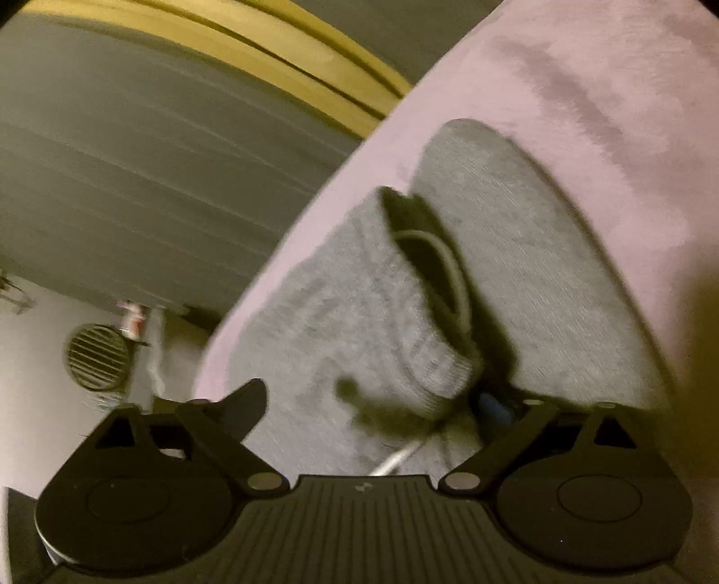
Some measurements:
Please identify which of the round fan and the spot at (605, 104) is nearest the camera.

Looks like the spot at (605, 104).

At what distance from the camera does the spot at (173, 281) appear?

Depth: 155.0 cm.

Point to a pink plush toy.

This image doesn't seem to have a pink plush toy in it.

